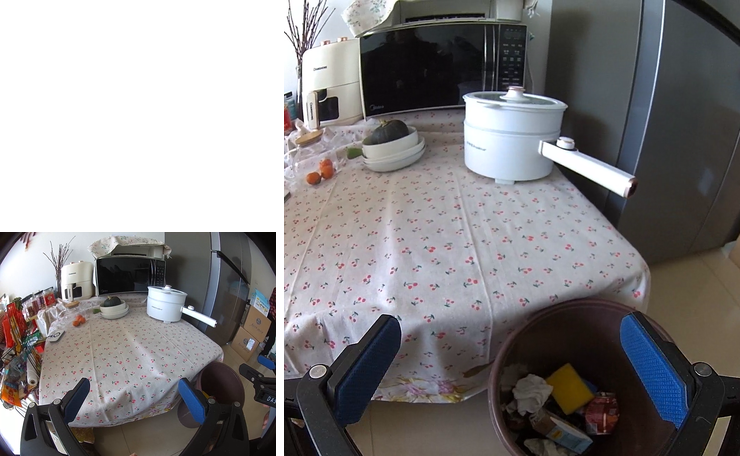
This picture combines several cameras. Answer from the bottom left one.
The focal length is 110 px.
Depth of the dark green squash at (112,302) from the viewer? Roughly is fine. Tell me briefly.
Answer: I'd estimate 53 cm.
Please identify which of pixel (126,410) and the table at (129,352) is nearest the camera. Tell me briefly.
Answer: Pretty sure it's pixel (126,410).
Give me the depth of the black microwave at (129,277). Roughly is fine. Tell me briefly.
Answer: I'd estimate 55 cm.
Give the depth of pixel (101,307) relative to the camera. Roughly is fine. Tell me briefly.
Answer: Roughly 54 cm.
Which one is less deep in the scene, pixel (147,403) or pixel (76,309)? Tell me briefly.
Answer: It looks like pixel (147,403) is nearer.
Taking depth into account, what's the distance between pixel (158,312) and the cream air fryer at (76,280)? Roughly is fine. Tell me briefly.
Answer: Just about 56 cm.
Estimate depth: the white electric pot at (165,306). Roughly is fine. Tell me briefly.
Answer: Looks like 50 cm.
